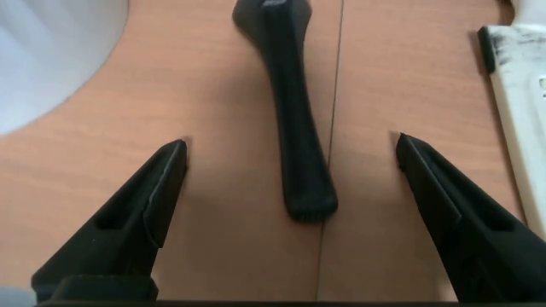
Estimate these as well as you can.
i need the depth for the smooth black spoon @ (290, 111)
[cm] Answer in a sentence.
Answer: Seen from the camera, the smooth black spoon @ (290, 111) lies at a depth of 14.4 centimetres.
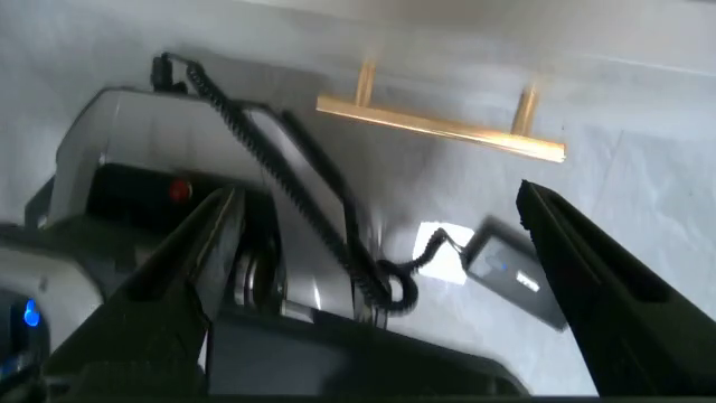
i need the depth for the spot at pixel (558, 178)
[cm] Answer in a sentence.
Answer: Seen from the camera, the spot at pixel (558, 178) lies at a depth of 52.2 centimetres.
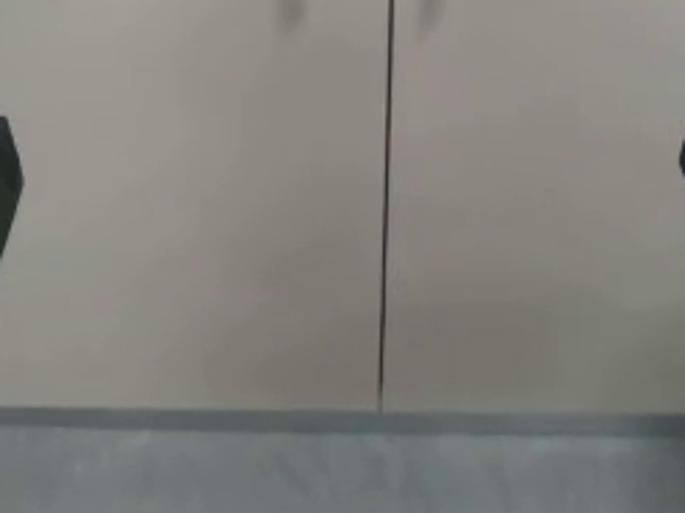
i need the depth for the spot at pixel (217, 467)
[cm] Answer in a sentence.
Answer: Seen from the camera, the spot at pixel (217, 467) lies at a depth of 89.9 centimetres.
